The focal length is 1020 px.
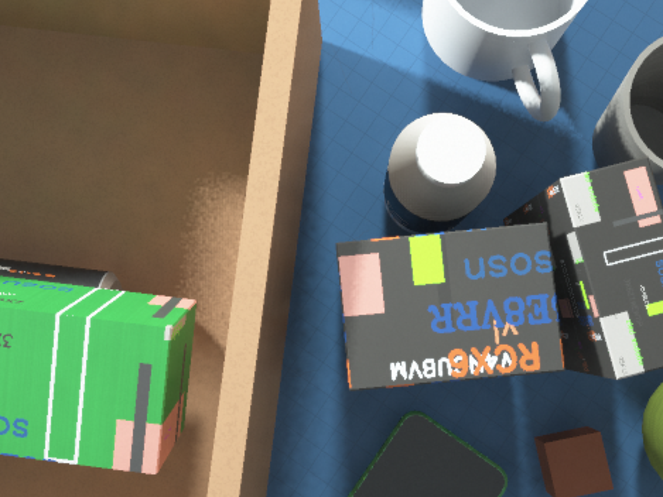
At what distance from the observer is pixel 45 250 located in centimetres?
59.0

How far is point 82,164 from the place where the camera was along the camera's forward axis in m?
0.59

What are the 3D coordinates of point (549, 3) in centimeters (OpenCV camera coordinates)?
(12.7, -14.3, 59.4)

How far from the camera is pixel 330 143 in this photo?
0.59 m

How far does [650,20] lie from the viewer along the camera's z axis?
1.955ft

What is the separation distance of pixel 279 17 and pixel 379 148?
0.585ft

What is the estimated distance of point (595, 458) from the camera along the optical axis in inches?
21.55

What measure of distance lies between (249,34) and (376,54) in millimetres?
82

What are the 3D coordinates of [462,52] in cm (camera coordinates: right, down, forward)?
(7.2, -10.7, 55.6)

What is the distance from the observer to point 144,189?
0.59 m

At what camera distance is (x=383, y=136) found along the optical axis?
0.59 metres

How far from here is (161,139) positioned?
593mm

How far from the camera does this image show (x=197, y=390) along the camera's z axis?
1.909 ft

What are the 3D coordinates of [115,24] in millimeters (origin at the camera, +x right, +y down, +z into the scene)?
(-122, -126, 570)

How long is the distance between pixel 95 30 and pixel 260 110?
20.7 cm
